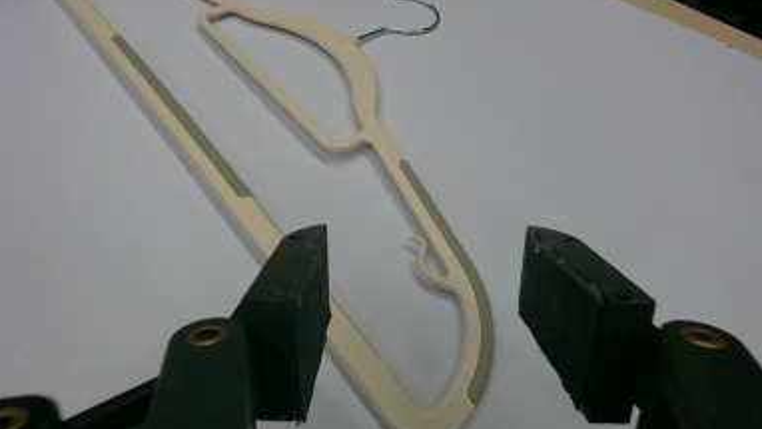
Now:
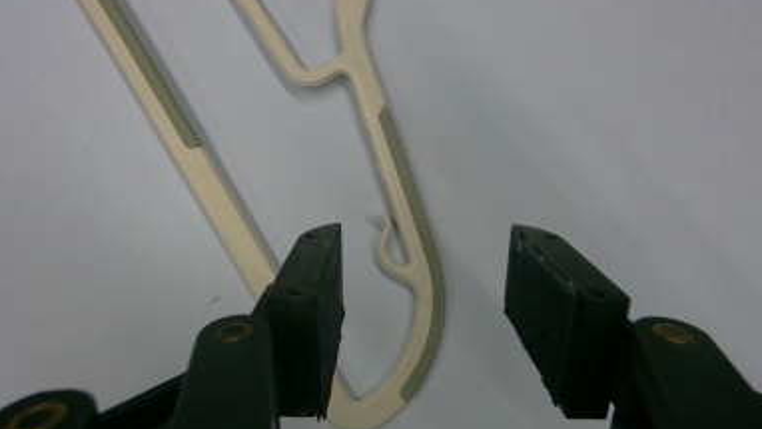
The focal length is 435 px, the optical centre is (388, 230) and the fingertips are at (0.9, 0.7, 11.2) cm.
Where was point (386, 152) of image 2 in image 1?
[410, 189]
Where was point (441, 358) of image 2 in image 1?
[498, 360]
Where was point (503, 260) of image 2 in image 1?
[518, 261]
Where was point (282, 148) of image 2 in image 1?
[320, 197]
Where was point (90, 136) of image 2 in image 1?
[146, 197]
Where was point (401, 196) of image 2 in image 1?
[430, 221]
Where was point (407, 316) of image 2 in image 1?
[457, 322]
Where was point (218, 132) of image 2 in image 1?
[263, 192]
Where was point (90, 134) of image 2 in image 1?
[146, 195]
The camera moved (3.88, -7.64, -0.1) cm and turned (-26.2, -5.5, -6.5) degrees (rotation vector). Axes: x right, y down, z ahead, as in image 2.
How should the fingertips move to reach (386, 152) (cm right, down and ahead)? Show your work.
Match in image 1: (410, 189)
Lens distortion: small
Without the rotation = (410, 189) rotated by (26.2, 5.5, 6.5) degrees = (478, -33)
Parallax in y = -33 − 152 = -185 px
Pixels from centre = -33 − 230 = -263 px
Depth = (focal length × move down − pixels from centre × move ahead) / parallax = (435 × (-7.64) − (-263) × (-0.1)) / (-185) = (-3323.4 − 26.3) / (-185) = -3349.7 / (-185) = 18.1 cm
Right of the camera = (x − centre x) × depth / focal length = (386 − 388) × 18.1 / 435 = -0.1 cm
Down from the camera = (y − centre y) × depth / focal length = (152 − 230) × 18.1 / 435 = -3.2 cm
Offset = (right, down, depth) − fingertips = (-0.1, -3.2, 18.1) − (0.9, 0.7, 11.2) = (-1.0, -3.9, 6.9) cm
Between the fingers? no
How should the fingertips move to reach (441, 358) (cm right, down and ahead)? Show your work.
Match in image 1: (498, 360)
Lens distortion: small
Without the rotation = (498, 360) rotated by (26.2, 5.5, 6.5) degrees = (535, 172)
Parallax in y = 172 − 358 = -186 px
Pixels from centre = 172 − 230 = -58 px
Depth = (focal length × move down − pixels from centre × move ahead) / parallax = (435 × (-7.64) − (-58) × (-0.1)) / (-186) = (-3323.4 − 5.8) / (-186) = -3329.2 / (-186) = 17.9 cm
Right of the camera = (x − centre x) × depth / focal length = (441 − 388) × 17.9 / 435 = 2.2 cm
Down from the camera = (y − centre y) × depth / focal length = (358 − 230) × 17.9 / 435 = 5.3 cm
Offset = (right, down, depth) − fingertips = (2.2, 5.3, 17.9) − (0.9, 0.7, 11.2) = (1.3, 4.6, 6.7) cm
Between the fingers? no
